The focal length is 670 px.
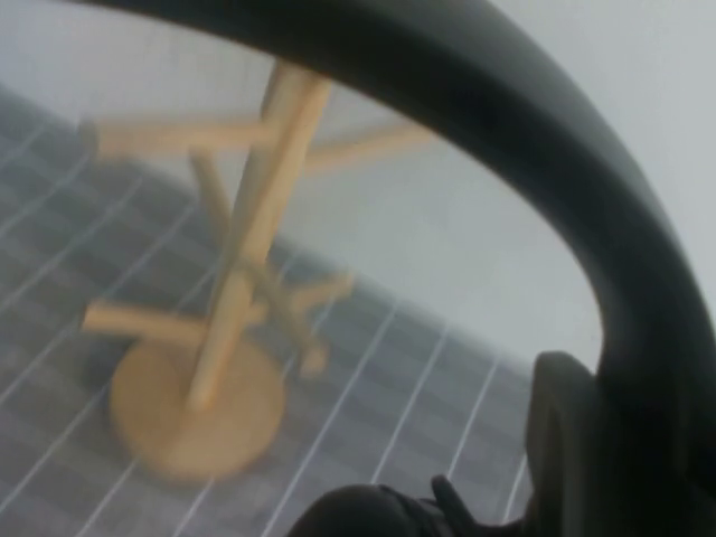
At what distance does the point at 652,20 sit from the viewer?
1.300 ft

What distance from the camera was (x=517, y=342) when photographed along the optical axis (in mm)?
525

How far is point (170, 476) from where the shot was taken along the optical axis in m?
0.42

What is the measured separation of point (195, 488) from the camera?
1.360ft

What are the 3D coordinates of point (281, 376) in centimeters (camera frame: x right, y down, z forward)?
(-4.7, 7.0, 47.2)

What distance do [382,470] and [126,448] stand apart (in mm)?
162

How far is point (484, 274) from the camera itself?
55.8cm

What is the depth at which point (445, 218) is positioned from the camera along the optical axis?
58.1 centimetres

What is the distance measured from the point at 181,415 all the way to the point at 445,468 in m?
0.18

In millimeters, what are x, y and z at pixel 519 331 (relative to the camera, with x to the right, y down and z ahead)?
(134, 44, 532)

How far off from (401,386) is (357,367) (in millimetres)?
34

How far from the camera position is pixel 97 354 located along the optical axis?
45.4cm

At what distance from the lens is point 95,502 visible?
399 mm

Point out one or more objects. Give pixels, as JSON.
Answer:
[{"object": "headband", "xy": [537, 145]}, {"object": "stand", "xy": [241, 291]}]

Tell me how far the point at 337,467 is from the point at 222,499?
0.248 feet
